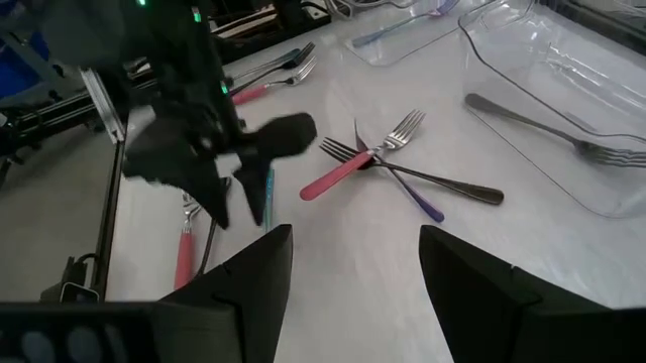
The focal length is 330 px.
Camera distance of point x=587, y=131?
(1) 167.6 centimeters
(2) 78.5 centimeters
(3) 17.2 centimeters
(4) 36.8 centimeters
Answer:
(4) 36.8 centimeters
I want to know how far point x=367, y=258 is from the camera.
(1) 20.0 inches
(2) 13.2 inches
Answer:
(2) 13.2 inches
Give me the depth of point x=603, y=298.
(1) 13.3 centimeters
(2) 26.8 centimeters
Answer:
(2) 26.8 centimeters
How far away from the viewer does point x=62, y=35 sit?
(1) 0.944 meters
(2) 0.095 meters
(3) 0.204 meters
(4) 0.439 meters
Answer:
(3) 0.204 meters
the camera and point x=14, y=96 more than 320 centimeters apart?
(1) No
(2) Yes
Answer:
(1) No
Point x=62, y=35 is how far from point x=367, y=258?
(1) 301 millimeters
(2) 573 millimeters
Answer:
(1) 301 millimeters
